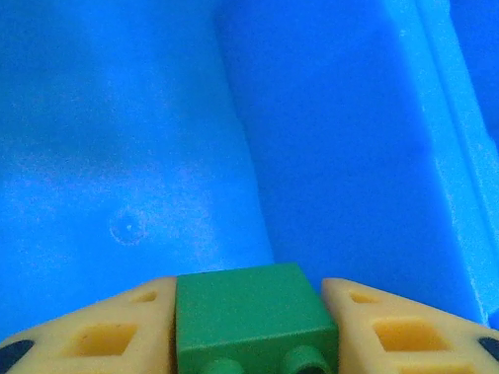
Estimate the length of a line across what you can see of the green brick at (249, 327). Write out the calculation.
Real span ≈ 2.9 cm
Opposite edges: (175, 327), (336, 327)
Span in the image = 336 − 175 = 161 px
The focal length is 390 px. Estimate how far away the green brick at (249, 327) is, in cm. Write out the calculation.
Depth = focal length × real span ÷ span in the image = 390 × 2.9 ÷ 161 = 7.0 cm
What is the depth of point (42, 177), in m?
0.160
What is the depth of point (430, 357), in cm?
5.7
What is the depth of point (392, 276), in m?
0.113
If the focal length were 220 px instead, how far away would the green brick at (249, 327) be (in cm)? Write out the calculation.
Depth = focal length × real span ÷ span in the image = 220 × 2.9 ÷ 161 = 4.0 cm
